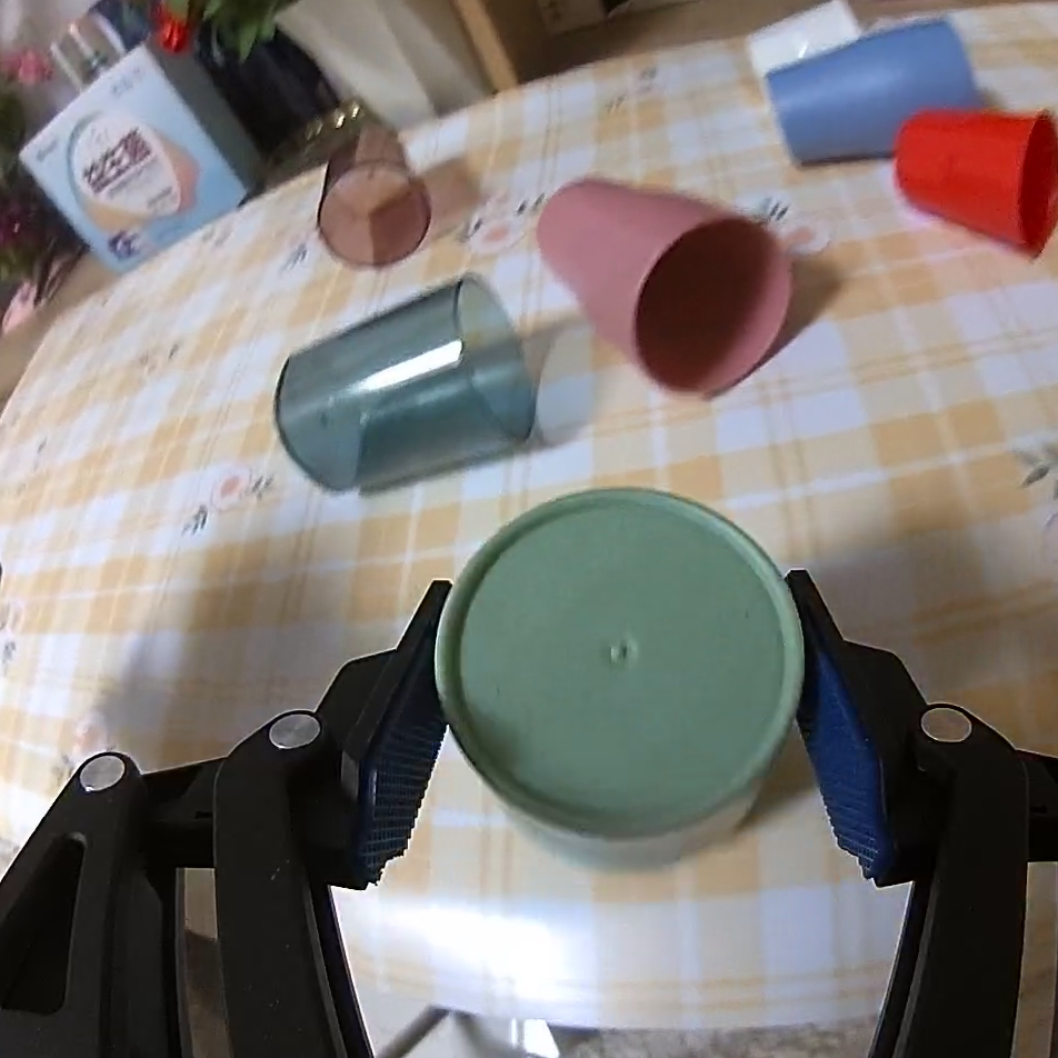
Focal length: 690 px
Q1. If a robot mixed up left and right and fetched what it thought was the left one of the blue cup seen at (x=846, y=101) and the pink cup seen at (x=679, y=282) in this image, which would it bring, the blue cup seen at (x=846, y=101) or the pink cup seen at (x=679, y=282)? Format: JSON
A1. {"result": "the blue cup"}

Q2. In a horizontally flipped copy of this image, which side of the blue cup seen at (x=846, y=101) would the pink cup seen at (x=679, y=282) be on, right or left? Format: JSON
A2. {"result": "right"}

